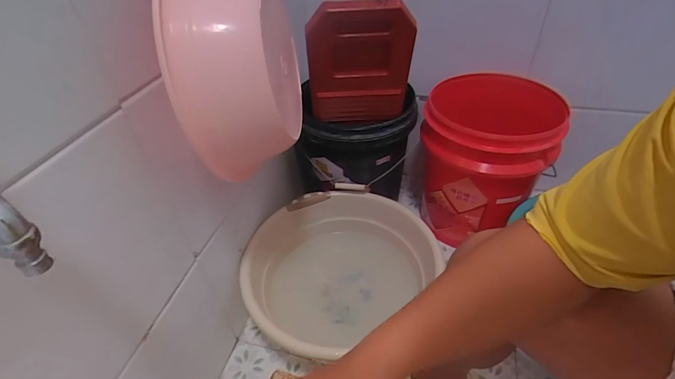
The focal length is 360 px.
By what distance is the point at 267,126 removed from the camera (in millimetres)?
489

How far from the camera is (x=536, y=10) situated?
1011 millimetres

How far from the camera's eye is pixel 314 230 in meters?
0.946

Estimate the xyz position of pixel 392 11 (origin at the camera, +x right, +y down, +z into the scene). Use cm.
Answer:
(9.3, -30.1, 61.3)

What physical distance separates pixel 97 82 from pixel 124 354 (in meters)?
0.358

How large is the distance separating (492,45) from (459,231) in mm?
586

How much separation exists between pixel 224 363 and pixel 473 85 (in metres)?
0.884

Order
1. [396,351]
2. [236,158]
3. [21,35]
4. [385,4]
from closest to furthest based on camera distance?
[396,351] → [21,35] → [236,158] → [385,4]

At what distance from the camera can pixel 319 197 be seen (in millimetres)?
939

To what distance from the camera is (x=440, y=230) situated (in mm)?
1011

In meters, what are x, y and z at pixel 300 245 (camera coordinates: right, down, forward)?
(-0.096, 0.144, 0.932)

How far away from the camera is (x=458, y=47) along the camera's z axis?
1098 millimetres

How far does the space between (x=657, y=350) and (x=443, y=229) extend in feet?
2.175

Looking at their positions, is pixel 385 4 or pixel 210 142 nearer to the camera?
pixel 210 142

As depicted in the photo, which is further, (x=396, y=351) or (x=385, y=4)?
(x=385, y=4)

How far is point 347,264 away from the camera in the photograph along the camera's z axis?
93.6 cm

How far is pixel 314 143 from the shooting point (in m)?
0.884

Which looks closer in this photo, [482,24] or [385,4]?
[385,4]

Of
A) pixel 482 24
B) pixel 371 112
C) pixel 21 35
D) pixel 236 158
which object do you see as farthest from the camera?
pixel 482 24

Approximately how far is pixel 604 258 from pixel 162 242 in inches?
22.98

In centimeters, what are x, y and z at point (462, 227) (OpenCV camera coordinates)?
(32.6, 9.9, 94.7)

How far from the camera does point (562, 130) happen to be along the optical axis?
760 mm

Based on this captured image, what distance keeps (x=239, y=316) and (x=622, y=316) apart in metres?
0.719
